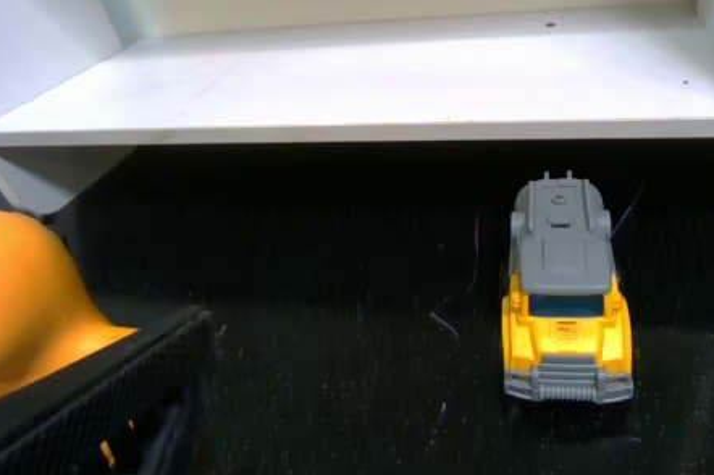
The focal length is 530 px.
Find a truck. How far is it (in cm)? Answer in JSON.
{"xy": [567, 348], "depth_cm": 22.3}
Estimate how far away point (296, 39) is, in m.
0.466
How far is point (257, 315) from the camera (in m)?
0.318
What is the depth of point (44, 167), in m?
0.430
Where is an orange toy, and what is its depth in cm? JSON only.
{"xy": [18, 323], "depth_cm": 18.4}
